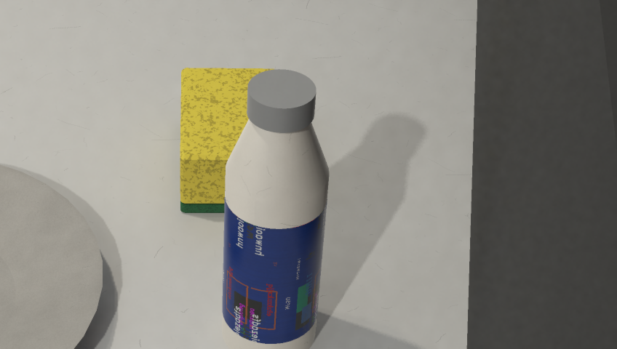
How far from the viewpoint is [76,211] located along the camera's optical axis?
0.69 m

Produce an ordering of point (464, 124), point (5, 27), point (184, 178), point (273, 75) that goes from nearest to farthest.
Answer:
point (273, 75)
point (184, 178)
point (464, 124)
point (5, 27)

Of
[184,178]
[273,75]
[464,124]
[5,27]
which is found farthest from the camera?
[5,27]

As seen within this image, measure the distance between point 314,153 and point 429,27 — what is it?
341mm

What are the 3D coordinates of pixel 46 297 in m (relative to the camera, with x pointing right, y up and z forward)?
(-0.132, -0.062, 0.645)

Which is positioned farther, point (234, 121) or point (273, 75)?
point (234, 121)

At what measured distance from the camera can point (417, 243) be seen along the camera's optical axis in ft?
2.33

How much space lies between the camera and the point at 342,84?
0.83 meters

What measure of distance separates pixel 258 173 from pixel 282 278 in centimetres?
5.9

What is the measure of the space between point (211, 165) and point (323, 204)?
12.8 cm

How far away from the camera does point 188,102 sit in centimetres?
73.2

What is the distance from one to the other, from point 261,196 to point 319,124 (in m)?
0.23

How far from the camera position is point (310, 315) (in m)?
0.62

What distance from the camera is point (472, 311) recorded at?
64.0cm

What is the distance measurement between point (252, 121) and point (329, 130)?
0.763 feet

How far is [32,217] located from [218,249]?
0.333 ft

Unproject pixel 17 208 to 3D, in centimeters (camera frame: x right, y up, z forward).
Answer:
(-15.8, -1.8, 69.3)

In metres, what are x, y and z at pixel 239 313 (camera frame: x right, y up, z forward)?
(-0.034, -0.067, 0.617)

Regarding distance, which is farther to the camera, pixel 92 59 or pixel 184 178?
pixel 92 59

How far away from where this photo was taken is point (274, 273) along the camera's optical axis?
1.946ft

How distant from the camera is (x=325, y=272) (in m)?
0.69

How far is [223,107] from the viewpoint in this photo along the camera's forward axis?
73.0 centimetres
